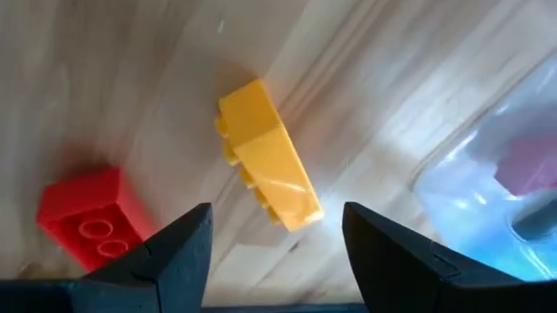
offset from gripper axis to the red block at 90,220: 3 inches to the left / 0 inches down
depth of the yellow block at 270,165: 5 inches
